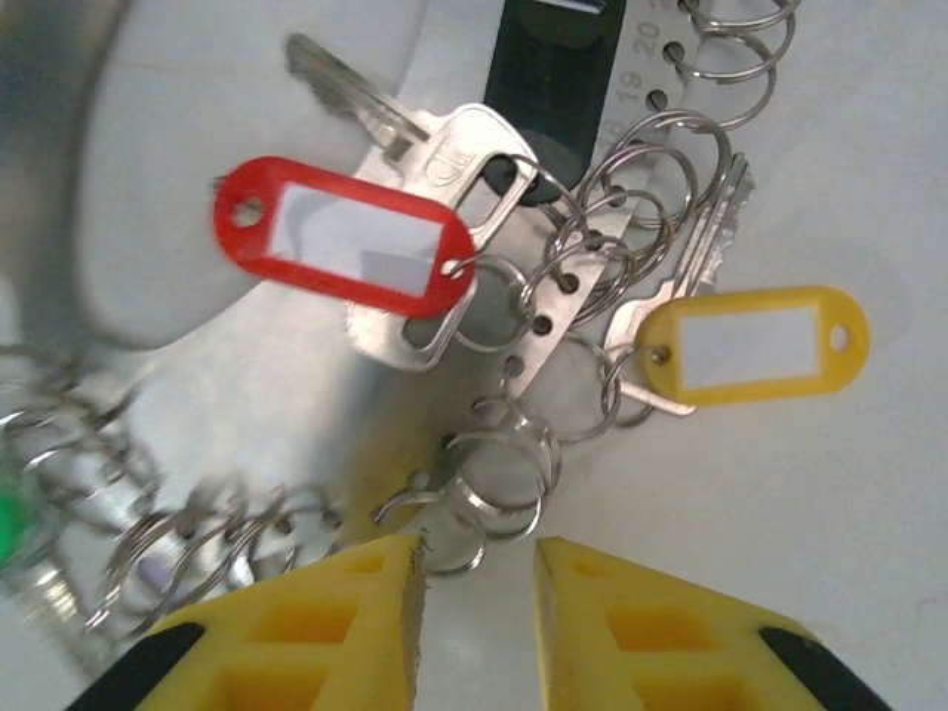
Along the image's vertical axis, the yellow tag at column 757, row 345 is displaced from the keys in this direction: down.
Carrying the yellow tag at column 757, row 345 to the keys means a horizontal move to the left in the frame.
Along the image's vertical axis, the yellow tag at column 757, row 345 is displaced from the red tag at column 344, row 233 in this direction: down.
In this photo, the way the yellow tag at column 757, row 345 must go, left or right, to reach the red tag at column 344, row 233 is left.
